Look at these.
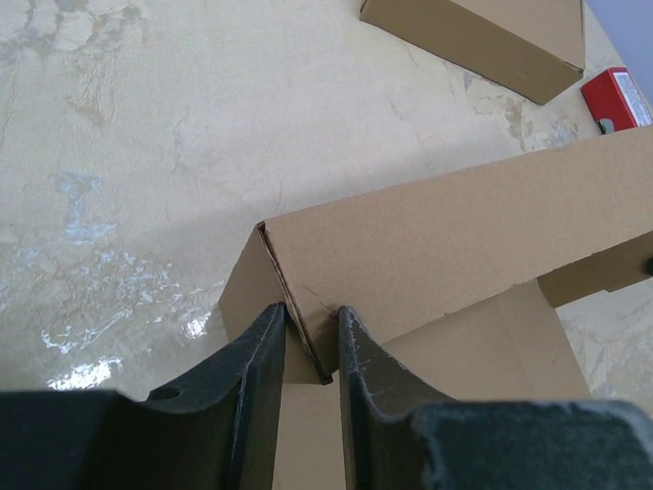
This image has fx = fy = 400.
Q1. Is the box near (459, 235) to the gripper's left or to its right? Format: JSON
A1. {"result": "right"}

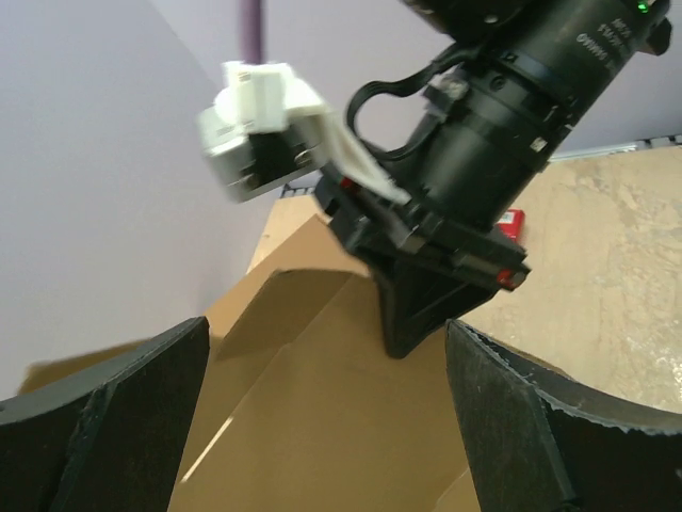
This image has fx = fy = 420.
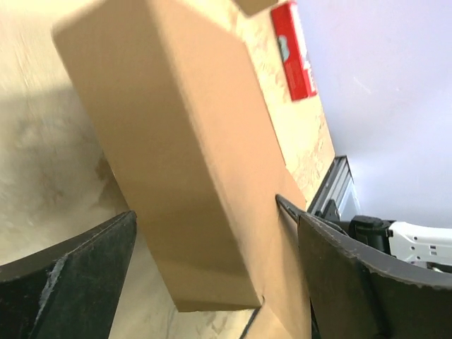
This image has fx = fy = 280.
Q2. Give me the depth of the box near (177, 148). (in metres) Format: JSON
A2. {"result_m": 0.146}

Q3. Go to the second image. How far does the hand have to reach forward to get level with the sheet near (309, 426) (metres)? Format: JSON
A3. {"result_m": 0.005}

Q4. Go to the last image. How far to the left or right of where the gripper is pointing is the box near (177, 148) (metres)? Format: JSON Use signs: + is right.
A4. {"right_m": -0.020}

